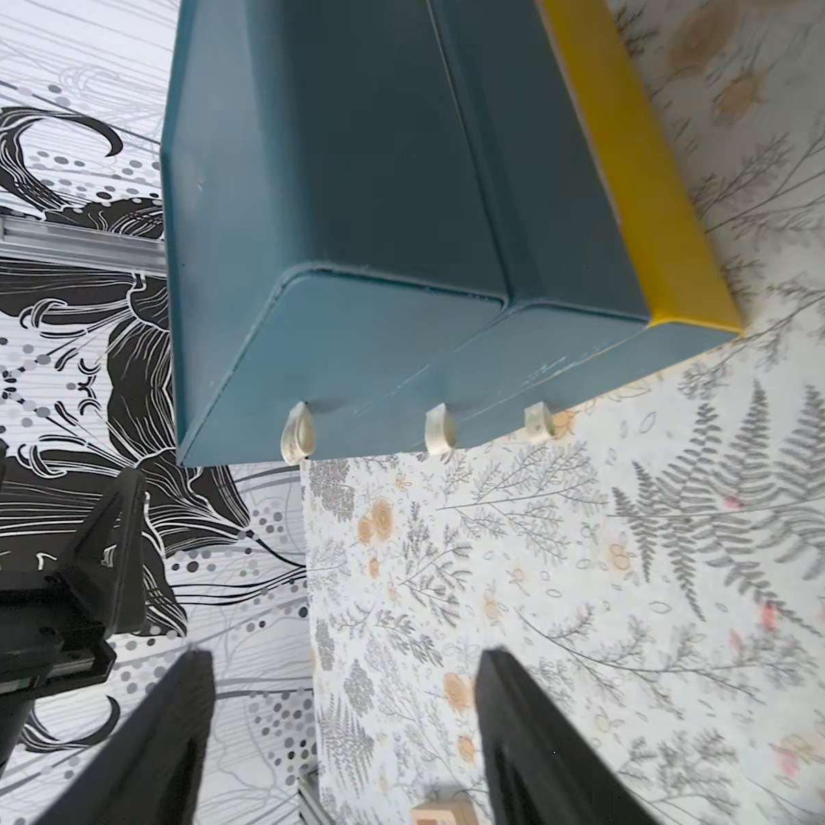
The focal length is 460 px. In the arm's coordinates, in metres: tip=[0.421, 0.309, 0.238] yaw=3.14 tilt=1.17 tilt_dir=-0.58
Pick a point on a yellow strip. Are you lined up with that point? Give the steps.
Yellow strip: at (683, 284)
Where the gripper would land if lowered straight down: (813, 562)
Gap right in the image ≈ -0.016 m
Gap up in the image ≈ 0.107 m
Image right, in the arm's axes = (cos(yaw), sin(yaw)) = (cos(3.14), sin(3.14)) = (-1.000, 0.002)
Image up, in the arm's axes = (-sin(yaw), cos(yaw)) = (-0.002, -1.000)
Move = gap right × image right + gap up × image up = -0.016 × (-1.000, 0.002) + 0.107 × (-0.002, -1.000) = (0.016, -0.107) m
Target = tip + move = (0.421, 0.309) + (0.016, -0.107) = (0.437, 0.202) m
Distance to move = √(0.016² + (-0.107)²) = 0.108 m
Lined up (within 0.02 m)? 0.108 ≥ 0.02, so no
